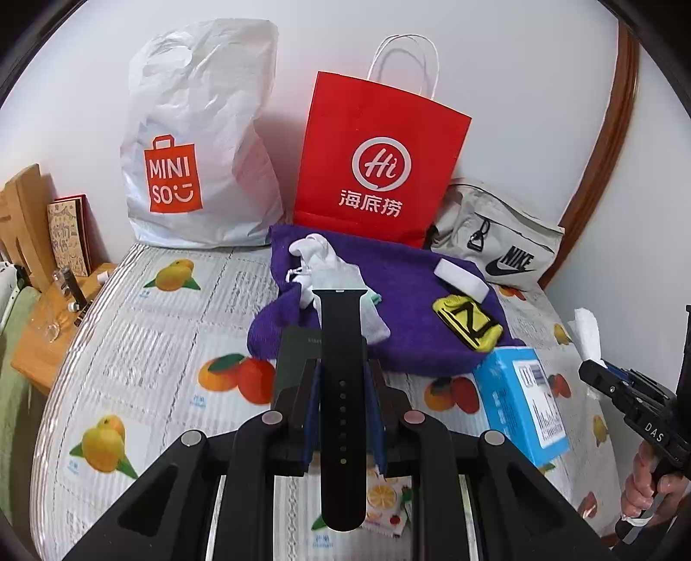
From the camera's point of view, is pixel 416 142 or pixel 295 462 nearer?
pixel 295 462

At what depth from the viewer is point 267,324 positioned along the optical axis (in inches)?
9.88

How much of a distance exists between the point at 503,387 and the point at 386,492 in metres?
0.173

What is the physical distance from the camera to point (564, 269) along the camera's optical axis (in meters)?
0.583

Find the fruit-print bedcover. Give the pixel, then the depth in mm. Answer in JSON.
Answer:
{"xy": [142, 345], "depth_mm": 234}

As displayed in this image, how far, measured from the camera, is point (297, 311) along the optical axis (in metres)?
0.283

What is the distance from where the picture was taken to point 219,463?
2.42 inches

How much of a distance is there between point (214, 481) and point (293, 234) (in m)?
0.349

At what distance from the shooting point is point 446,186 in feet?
1.200

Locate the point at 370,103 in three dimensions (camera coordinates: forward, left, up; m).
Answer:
(0.278, -0.038, 0.258)

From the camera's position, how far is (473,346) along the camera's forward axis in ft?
1.065

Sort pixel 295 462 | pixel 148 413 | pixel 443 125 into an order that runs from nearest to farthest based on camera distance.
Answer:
pixel 295 462, pixel 148 413, pixel 443 125

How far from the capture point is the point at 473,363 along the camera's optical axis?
0.301m

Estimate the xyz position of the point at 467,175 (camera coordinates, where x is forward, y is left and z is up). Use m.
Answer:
(0.474, -0.269, 0.265)

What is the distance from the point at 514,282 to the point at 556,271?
0.318 metres

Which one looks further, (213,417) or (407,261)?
(407,261)

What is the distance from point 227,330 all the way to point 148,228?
21.9 cm

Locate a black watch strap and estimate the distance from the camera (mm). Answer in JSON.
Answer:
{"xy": [341, 379], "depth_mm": 119}

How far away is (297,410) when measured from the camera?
3.21 inches
